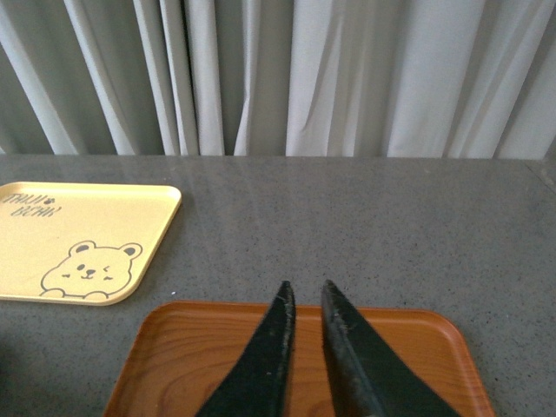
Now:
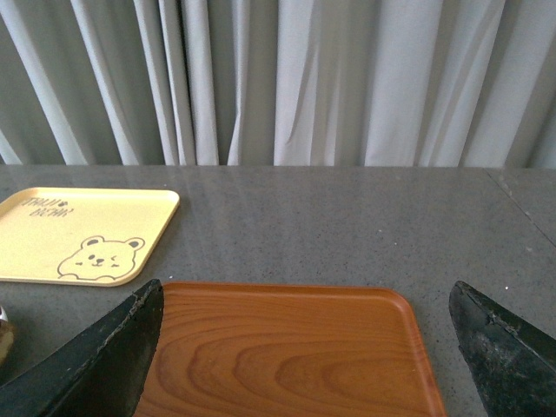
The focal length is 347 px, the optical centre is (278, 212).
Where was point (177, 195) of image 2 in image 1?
[179, 192]
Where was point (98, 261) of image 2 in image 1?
[88, 272]
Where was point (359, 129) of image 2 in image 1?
[382, 116]
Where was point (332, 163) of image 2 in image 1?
[351, 154]
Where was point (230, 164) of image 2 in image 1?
[237, 154]
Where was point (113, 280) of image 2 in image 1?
[106, 297]
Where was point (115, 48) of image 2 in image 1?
[105, 20]
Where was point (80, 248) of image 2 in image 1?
[67, 257]
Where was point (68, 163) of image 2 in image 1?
[56, 153]
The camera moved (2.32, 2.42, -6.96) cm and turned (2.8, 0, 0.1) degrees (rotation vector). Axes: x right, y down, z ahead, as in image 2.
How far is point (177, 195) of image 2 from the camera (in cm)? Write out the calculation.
Same point in image 1: (179, 192)
Lens distortion: small
Without the rotation = (179, 192) rotated by (-2.8, 0, -0.1) degrees = (179, 209)
Parallax in y = 209 - 195 = 14 px
Pixels from centre = 209 - 212 = -3 px
Depth = (focal length * move down - pixels from centre * move ahead) / parallax = (347 * 2.42 - (-3) * (-6.96)) / 14 = (839.74 - 20.88) / 14 = 818.86 / 14 = 58.5 cm
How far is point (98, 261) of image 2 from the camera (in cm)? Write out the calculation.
Same point in image 1: (88, 272)
Lens distortion: small
Without the rotation = (88, 272) rotated by (-2.8, 0, -0.1) degrees = (86, 290)
Parallax in y = 290 - 261 = 29 px
Pixels from centre = 290 - 212 = 78 px
Depth = (focal length * move down - pixels from centre * move ahead) / parallax = (347 * 2.42 - 78 * (-6.96)) / 29 = (839.74 - (-542.88)) / 29 = 1382.62 / 29 = 47.7 cm
